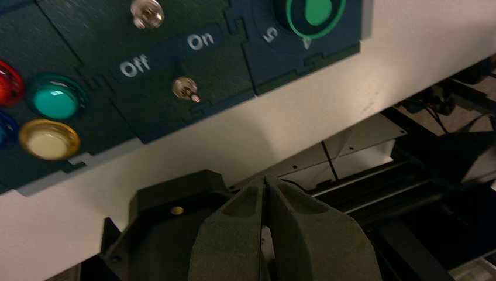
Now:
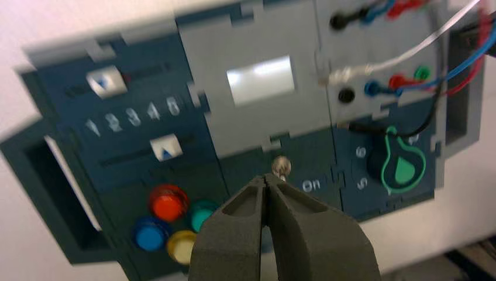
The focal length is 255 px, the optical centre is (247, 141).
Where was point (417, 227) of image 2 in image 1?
[354, 94]
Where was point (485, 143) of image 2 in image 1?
out of view
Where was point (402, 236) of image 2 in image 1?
[338, 106]
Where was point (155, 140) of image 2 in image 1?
out of view
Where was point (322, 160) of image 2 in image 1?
[208, 1]
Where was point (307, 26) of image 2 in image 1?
out of view
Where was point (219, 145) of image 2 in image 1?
out of view
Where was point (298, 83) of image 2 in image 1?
out of view
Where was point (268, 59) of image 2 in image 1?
out of view
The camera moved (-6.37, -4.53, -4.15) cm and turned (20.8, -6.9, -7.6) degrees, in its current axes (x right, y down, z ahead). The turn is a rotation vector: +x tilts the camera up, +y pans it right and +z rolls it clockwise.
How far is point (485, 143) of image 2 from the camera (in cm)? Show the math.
Match in image 1: out of view, so can't triangulate
Estimated depth ≈ 35.9 cm
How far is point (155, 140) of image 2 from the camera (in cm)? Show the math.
Match in image 1: out of view, so can't triangulate
Estimated depth ≈ 20.1 cm
